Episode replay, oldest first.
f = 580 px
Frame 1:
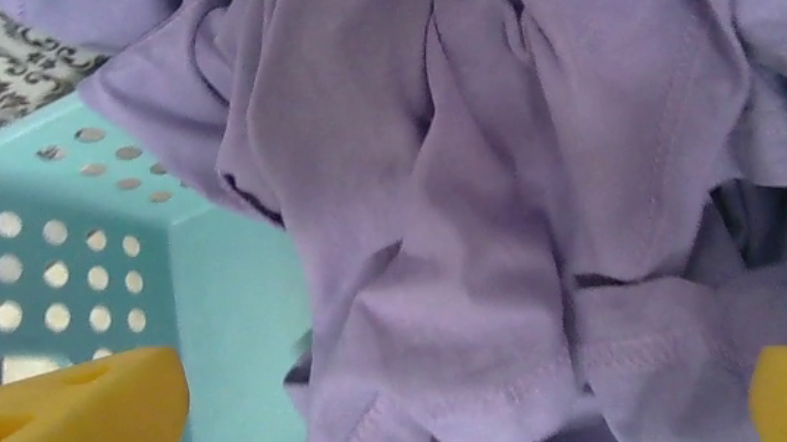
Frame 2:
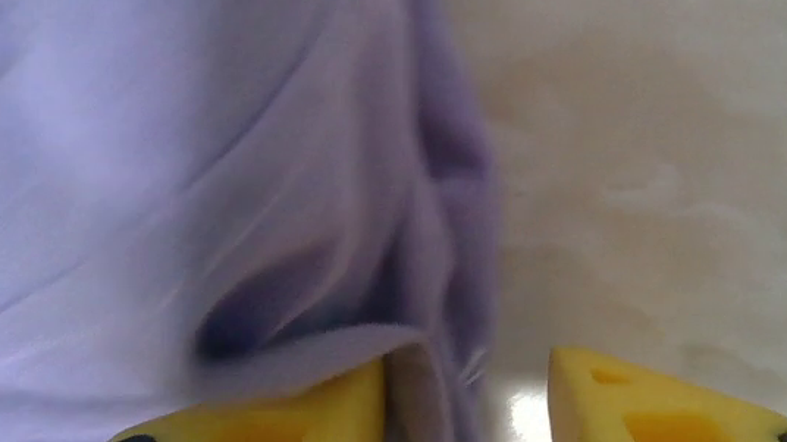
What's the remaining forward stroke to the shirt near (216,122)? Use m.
approximately 0.006 meters
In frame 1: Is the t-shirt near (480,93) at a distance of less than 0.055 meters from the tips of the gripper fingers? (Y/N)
N
